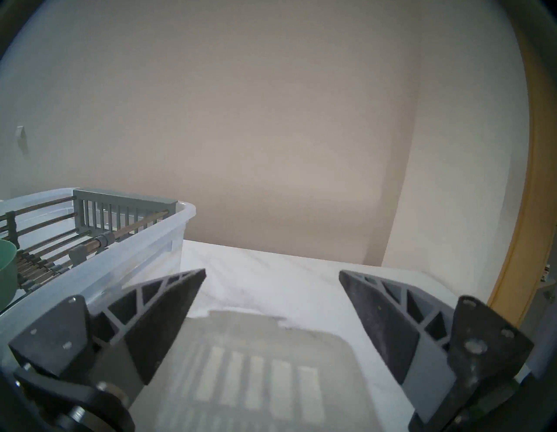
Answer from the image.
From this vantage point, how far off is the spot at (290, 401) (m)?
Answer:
0.271 m.
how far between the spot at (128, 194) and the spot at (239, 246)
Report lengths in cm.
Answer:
73.0 cm.
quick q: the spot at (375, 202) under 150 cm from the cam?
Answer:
Yep.
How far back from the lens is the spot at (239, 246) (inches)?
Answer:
41.9 in.
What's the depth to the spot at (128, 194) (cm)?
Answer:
36.7 cm.
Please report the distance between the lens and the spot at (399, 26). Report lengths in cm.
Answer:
81.4 cm.
